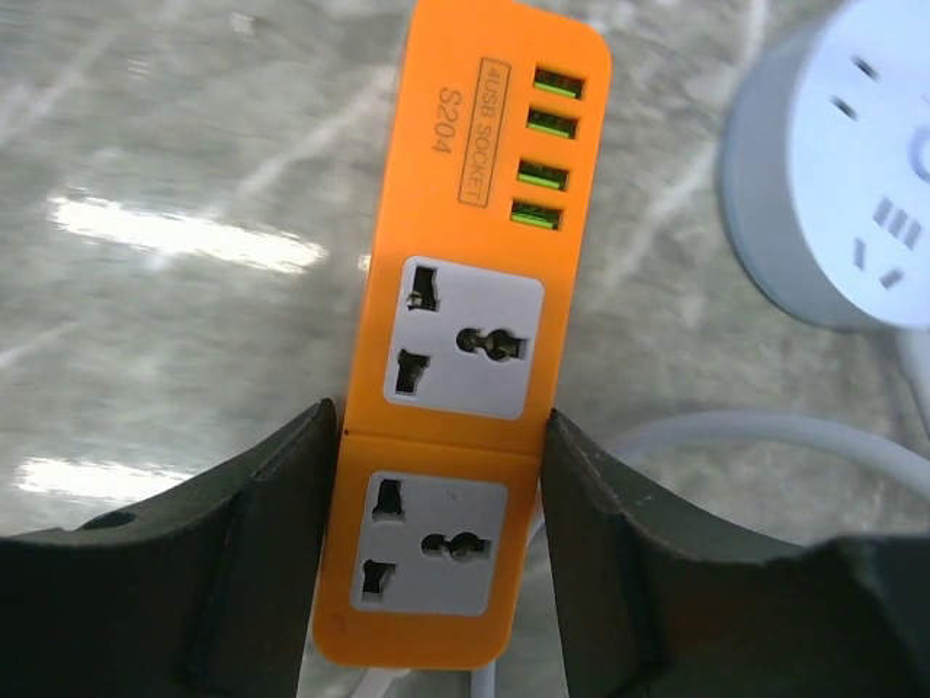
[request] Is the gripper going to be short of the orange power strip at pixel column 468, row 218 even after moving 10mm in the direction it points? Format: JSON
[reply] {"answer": true}
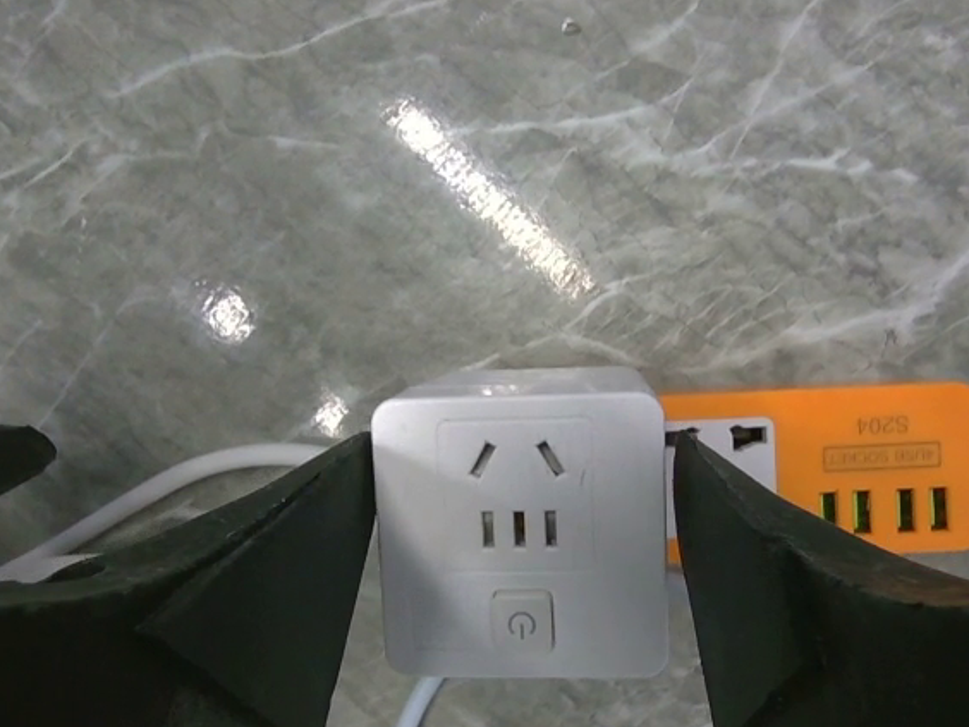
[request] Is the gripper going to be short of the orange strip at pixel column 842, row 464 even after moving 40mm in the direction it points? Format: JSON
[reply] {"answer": false}
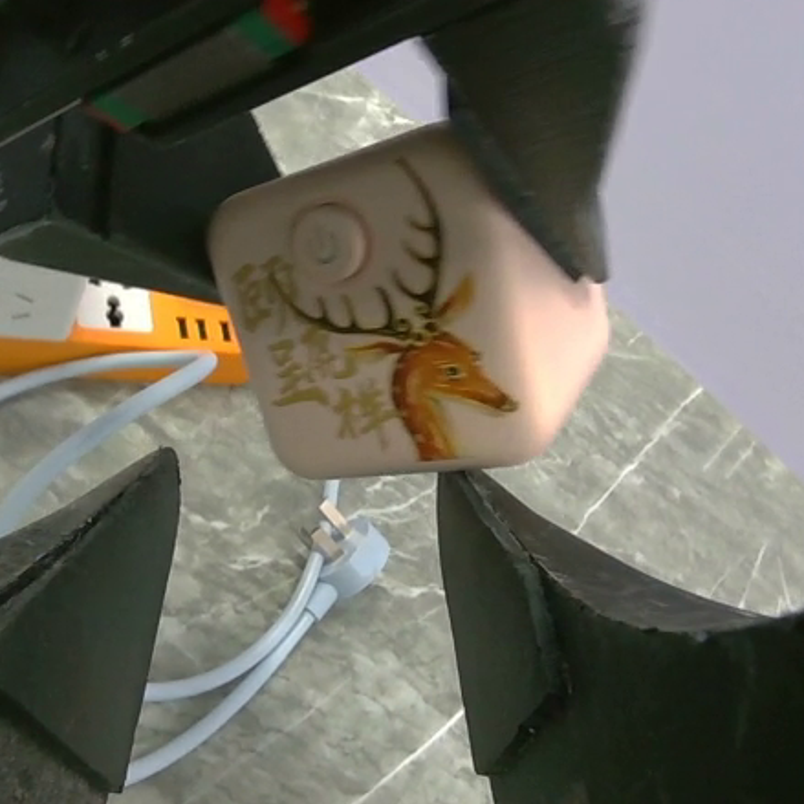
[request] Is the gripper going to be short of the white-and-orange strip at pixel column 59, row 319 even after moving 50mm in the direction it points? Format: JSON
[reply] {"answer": true}
